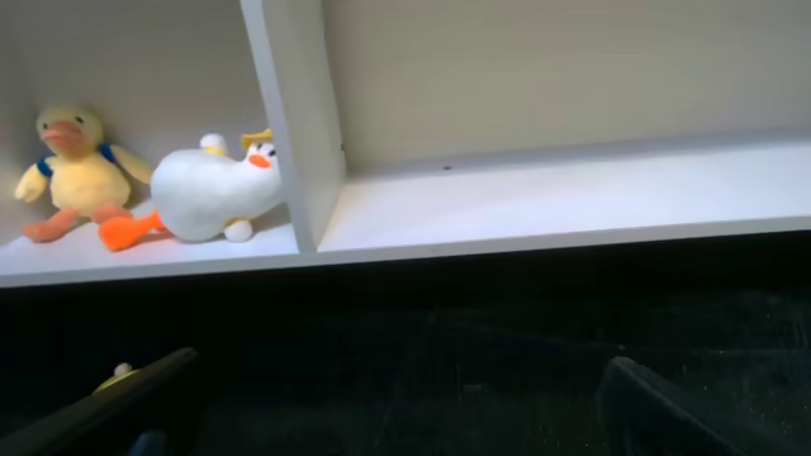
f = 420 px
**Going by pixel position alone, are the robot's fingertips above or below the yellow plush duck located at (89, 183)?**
Below

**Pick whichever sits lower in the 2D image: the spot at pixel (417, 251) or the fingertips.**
The fingertips

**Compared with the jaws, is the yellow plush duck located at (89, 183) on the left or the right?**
left

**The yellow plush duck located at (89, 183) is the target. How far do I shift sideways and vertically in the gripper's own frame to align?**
Left 311 mm, then down 74 mm

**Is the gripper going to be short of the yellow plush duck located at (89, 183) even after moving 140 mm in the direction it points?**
Yes

